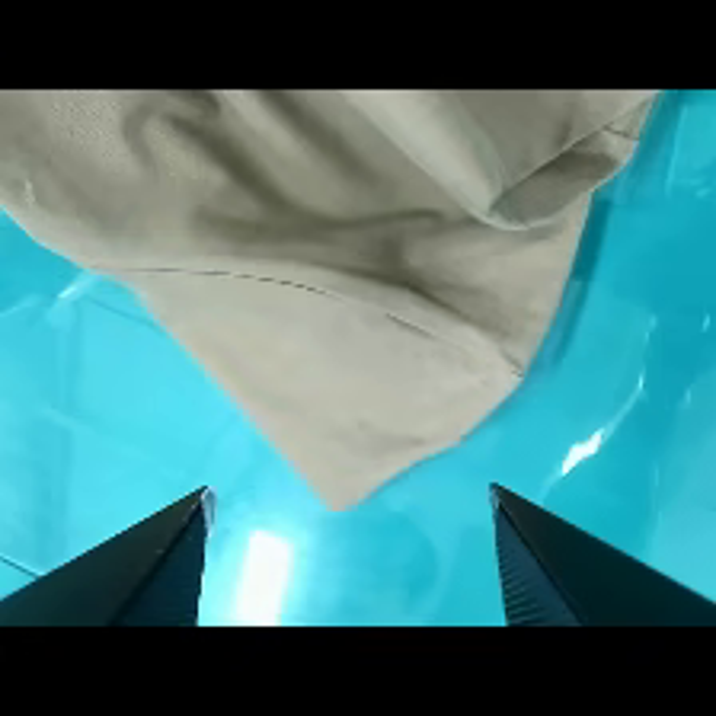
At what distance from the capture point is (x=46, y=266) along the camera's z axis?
312mm

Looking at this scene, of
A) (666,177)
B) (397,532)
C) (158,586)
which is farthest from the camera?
(397,532)

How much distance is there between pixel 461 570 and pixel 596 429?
82 millimetres

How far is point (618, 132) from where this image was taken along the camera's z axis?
21.1cm

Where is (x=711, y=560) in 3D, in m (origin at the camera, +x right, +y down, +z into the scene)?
(0.139, 0.057, 0.255)

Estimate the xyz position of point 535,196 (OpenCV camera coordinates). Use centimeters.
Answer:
(6.7, -6.0, 21.8)

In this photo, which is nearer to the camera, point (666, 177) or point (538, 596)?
point (538, 596)

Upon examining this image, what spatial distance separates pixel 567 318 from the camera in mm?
241

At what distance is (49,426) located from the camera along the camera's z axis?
35.1 centimetres

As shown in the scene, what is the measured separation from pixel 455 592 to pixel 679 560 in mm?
85

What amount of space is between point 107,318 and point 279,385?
84mm

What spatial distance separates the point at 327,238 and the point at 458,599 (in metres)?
0.157

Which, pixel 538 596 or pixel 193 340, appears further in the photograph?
pixel 193 340

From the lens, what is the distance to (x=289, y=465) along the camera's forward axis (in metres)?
0.305

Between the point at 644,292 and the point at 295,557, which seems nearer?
the point at 644,292

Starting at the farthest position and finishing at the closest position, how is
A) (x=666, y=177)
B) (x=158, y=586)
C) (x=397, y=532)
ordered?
1. (x=397, y=532)
2. (x=666, y=177)
3. (x=158, y=586)

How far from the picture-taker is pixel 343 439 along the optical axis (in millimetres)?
284

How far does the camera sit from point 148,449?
333mm

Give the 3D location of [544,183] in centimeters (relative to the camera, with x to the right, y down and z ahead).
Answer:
(6.9, -6.4, 21.7)

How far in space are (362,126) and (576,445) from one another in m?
0.131

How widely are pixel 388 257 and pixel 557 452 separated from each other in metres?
0.092

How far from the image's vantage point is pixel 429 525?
292mm

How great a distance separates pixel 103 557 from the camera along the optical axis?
0.405 ft
